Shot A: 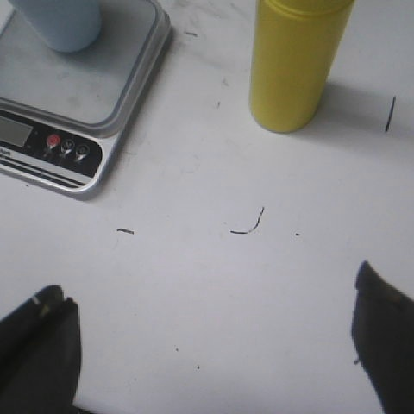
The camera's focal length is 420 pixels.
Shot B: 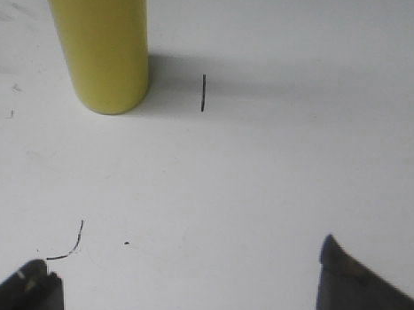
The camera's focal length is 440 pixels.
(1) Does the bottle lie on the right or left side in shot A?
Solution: right
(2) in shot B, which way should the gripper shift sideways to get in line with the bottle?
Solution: left
